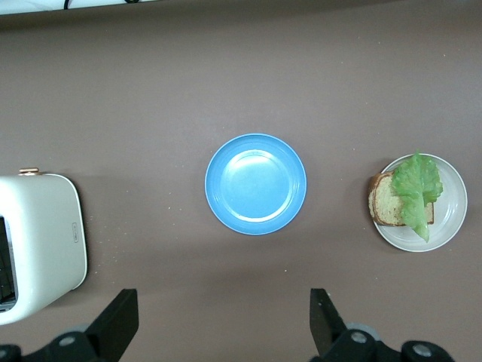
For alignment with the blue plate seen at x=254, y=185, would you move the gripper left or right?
right

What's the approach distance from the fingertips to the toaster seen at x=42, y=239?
28.7 centimetres

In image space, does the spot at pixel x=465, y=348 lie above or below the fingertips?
below

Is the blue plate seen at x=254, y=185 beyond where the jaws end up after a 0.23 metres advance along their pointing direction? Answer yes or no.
yes

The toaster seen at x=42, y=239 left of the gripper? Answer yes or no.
yes

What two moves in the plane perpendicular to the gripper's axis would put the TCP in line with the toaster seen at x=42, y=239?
30.6 centimetres left; 5.0 centimetres down

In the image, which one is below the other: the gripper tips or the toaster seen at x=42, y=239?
the gripper tips

